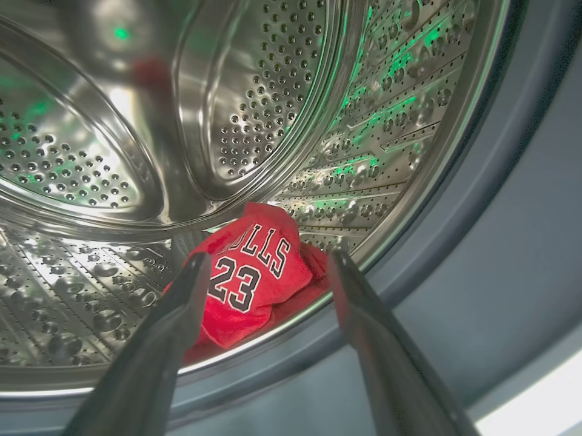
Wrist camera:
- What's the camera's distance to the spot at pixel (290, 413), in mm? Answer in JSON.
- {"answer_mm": 141}
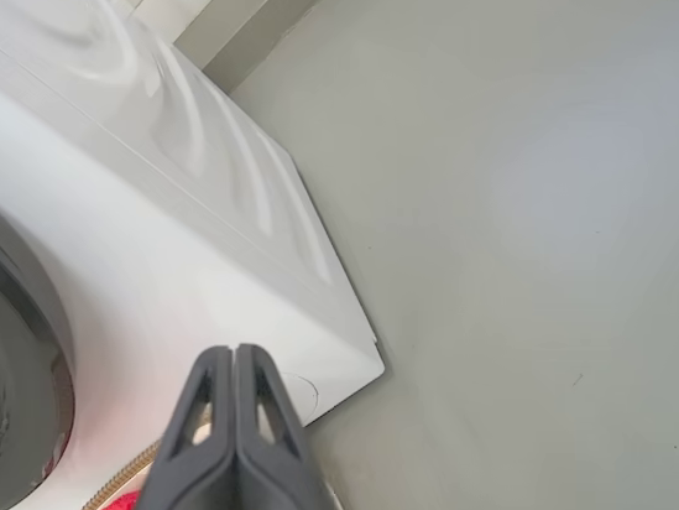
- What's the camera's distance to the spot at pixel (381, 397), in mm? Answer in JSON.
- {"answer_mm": 641}
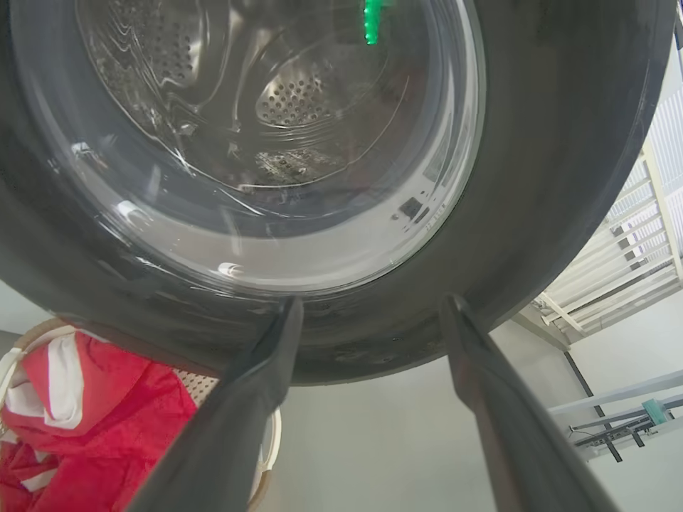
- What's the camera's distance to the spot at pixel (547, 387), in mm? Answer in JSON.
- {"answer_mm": 1787}
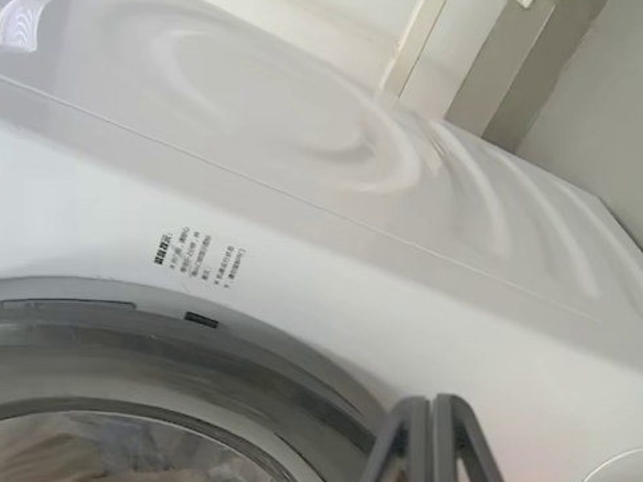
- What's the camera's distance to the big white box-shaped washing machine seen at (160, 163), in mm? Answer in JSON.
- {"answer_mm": 422}
